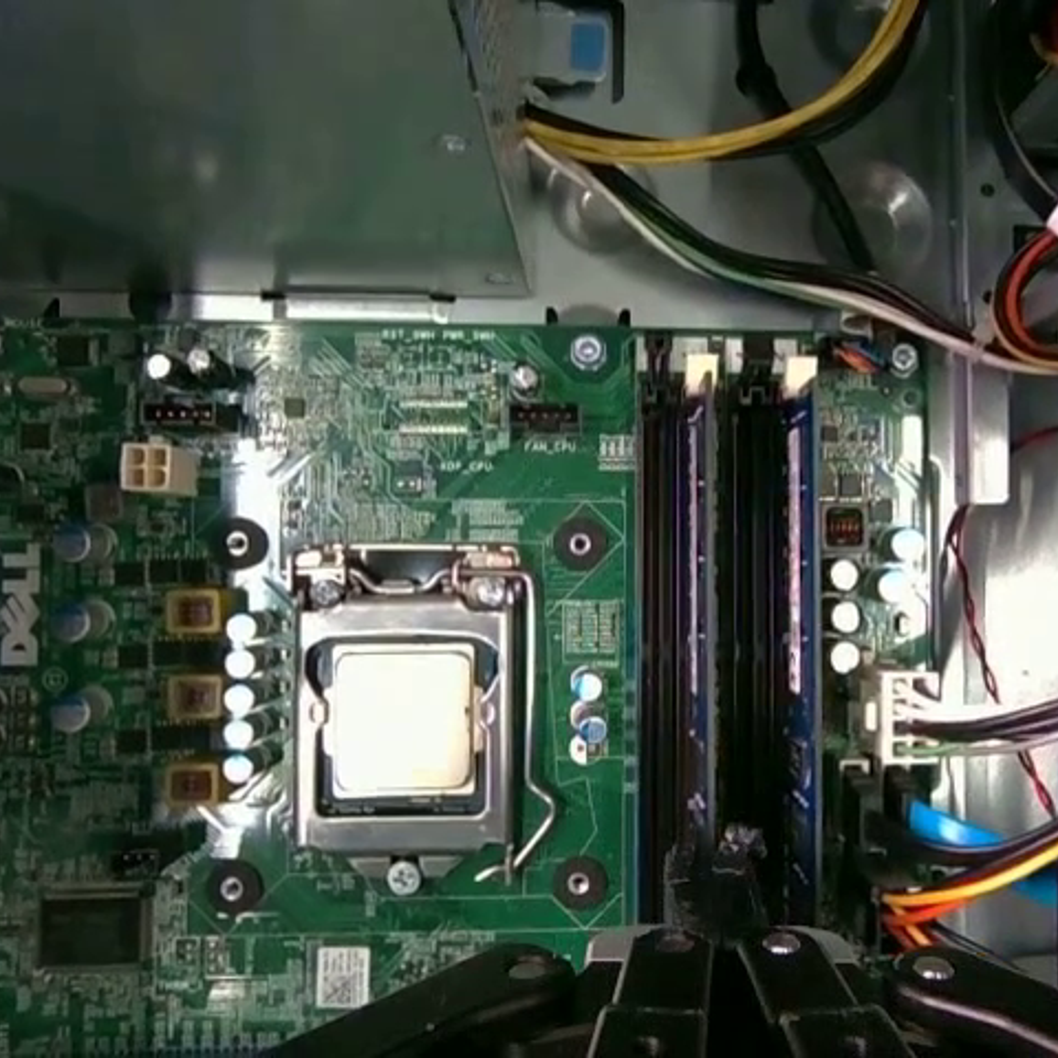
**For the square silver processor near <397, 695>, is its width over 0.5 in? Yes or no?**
yes

